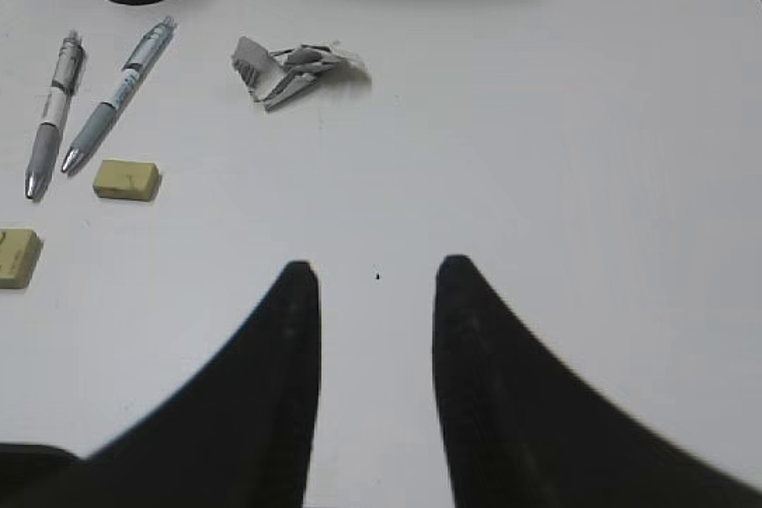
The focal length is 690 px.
Question: Poking the yellow eraser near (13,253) so it moves away from the image's vertical centre line: left or right side?
1) left 2) right
Answer: 2)

Question: Would the centre of the photo get closer to the yellow eraser if the yellow eraser were nudged slightly leftward?
1) yes 2) no
Answer: 2)

